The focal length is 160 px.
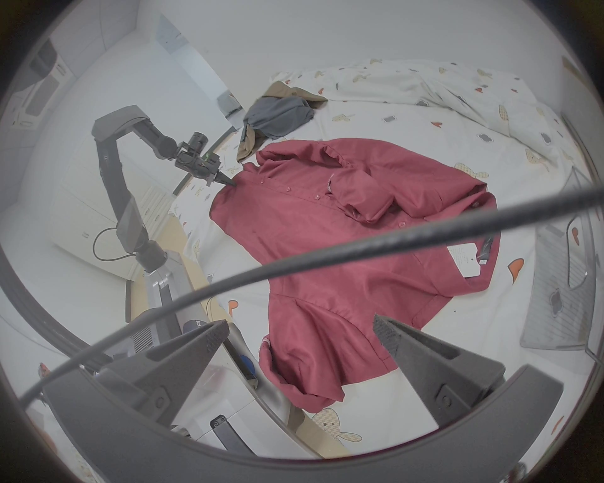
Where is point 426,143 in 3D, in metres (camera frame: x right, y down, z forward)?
(0.304, -0.238, 0.296)

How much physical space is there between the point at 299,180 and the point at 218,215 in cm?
28.5

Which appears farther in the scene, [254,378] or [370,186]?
[254,378]

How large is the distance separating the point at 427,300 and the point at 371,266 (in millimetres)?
90

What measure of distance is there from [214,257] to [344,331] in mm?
410

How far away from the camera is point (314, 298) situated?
0.24 m

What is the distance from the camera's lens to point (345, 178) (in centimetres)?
28.1

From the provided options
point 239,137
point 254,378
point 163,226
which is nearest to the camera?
point 254,378

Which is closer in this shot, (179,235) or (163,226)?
(179,235)

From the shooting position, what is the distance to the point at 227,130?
2864 millimetres

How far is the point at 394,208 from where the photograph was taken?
258 millimetres

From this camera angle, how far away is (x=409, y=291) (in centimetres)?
18.4

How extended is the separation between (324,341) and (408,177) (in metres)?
0.30

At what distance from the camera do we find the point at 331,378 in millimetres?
156

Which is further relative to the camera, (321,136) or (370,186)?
(321,136)

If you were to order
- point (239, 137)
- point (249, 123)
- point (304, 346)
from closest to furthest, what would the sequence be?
1. point (304, 346)
2. point (249, 123)
3. point (239, 137)

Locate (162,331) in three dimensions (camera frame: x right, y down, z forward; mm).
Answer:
(-227, 148, 196)

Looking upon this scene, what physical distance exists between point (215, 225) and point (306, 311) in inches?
17.39

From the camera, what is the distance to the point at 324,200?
337mm

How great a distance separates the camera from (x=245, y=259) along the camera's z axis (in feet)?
1.24

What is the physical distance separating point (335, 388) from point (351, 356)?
0.04m

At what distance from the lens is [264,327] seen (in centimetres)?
28.0

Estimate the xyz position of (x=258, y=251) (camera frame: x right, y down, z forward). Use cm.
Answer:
(-9.1, 2.1, 34.7)
